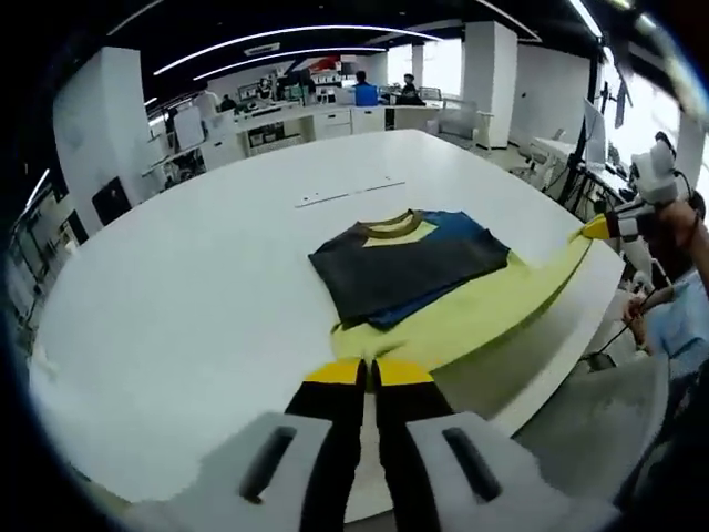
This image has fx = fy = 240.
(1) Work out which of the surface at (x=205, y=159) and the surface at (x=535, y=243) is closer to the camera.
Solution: The surface at (x=535, y=243).
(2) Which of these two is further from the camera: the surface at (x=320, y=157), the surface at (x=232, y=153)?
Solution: The surface at (x=232, y=153).
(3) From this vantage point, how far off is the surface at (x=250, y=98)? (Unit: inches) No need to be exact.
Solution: ~170 inches.
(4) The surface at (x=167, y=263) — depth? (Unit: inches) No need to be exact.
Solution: ~17 inches.
